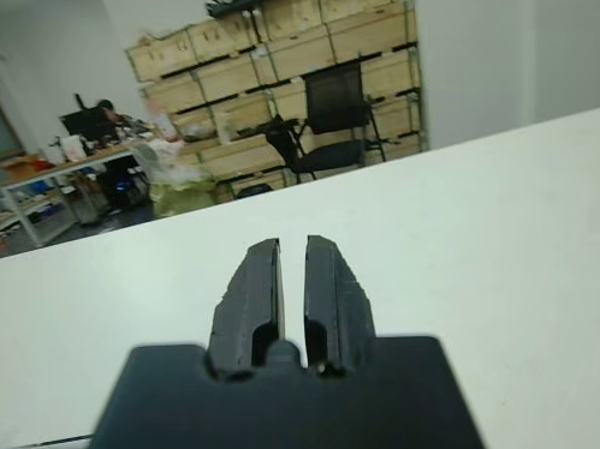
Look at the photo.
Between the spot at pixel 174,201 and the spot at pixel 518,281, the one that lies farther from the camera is the spot at pixel 174,201.
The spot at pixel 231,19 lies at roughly 2.9m from the camera.
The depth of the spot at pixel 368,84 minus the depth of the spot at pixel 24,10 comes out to -1.3m.
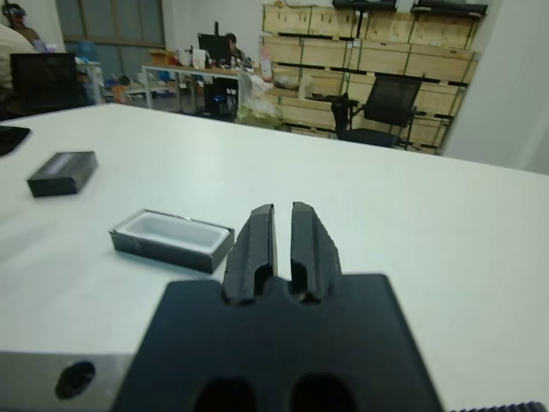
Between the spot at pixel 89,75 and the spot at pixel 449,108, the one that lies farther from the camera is the spot at pixel 89,75.
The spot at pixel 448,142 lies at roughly 2.4m from the camera.
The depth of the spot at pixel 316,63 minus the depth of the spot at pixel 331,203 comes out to 2.5m.
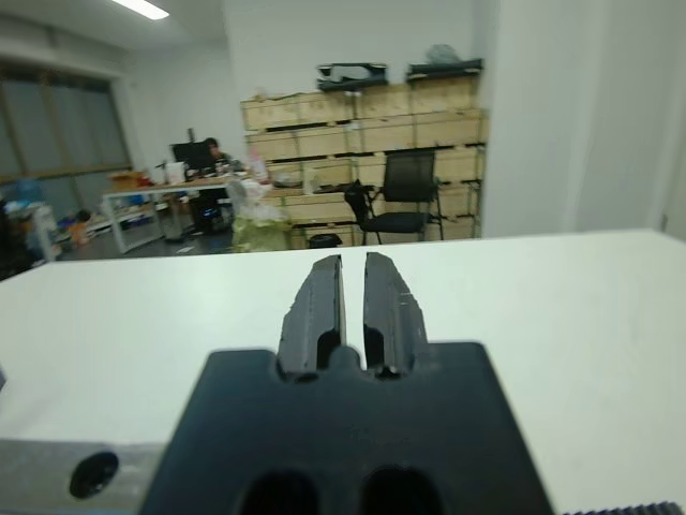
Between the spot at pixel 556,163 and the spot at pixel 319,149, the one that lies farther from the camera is the spot at pixel 319,149.
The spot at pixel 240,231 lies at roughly 2.5m from the camera.
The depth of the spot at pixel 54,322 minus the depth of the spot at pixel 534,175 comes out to -2.0m.
